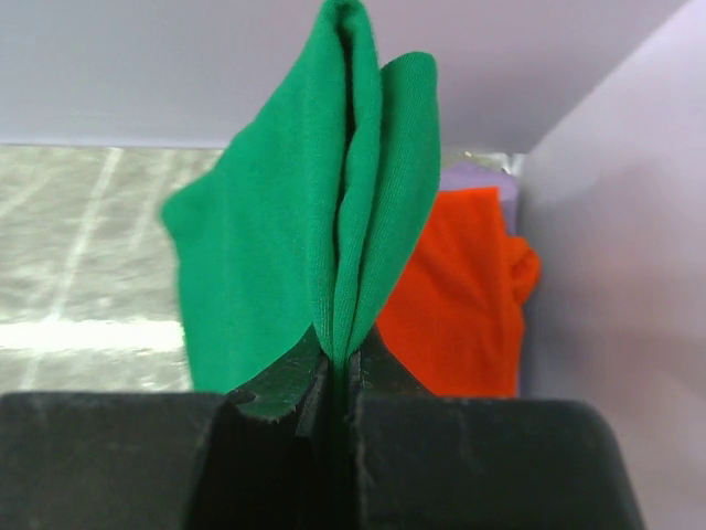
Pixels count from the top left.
the spot at pixel <312, 211> depth value (m)	0.11
the spot at pixel <466, 237> distance from viewpoint (m)	0.31
distance camera to the spot at pixel <677, 349> (m)	0.21
distance from camera to the spot at pixel <632, 265> (m)	0.25
3D distance between the spot at pixel <632, 265> and the spot at pixel <466, 237> (m)	0.10
range to the spot at pixel <493, 32> (m)	0.23
the spot at pixel <118, 242> to the spot at pixel <312, 211> straight line (m)	0.32
the spot at pixel <118, 242>-the spot at pixel <405, 117> closer to camera	spot at pixel <405, 117>
